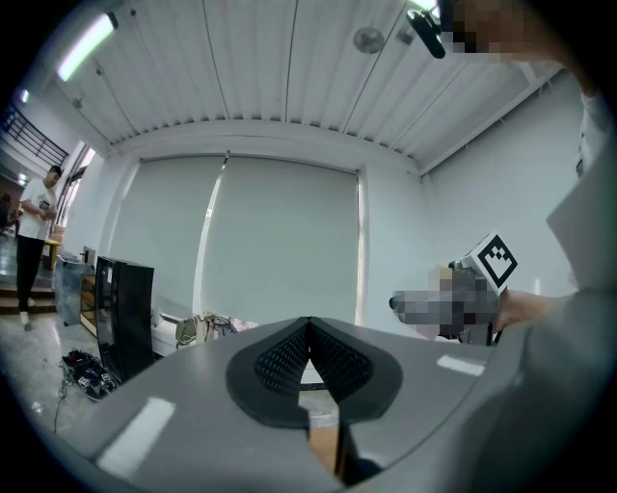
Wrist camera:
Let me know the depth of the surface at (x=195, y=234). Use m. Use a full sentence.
The surface at (x=195, y=234) lies at roughly 1.42 meters from the camera.

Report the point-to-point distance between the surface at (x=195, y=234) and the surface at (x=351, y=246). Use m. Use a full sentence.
The distance of the surface at (x=195, y=234) from the surface at (x=351, y=246) is about 1.80 meters.

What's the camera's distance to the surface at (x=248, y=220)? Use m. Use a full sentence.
The picture puts the surface at (x=248, y=220) at a depth of 1.52 meters.

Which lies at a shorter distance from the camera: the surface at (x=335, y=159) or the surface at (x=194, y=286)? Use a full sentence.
In the depth comparison of the surface at (x=335, y=159) and the surface at (x=194, y=286), the closer one is the surface at (x=194, y=286).

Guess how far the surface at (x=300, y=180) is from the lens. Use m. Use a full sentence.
The range from the camera to the surface at (x=300, y=180) is 1.69 meters.

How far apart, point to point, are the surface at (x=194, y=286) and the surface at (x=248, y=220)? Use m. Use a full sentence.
The straight-line distance between the surface at (x=194, y=286) and the surface at (x=248, y=220) is 0.96 meters.

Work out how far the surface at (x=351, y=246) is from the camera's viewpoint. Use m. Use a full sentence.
The distance between the lens and the surface at (x=351, y=246) is 1.62 meters.

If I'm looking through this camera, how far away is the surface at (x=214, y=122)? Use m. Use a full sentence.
Looking through the camera, the surface at (x=214, y=122) is about 1.38 meters away.

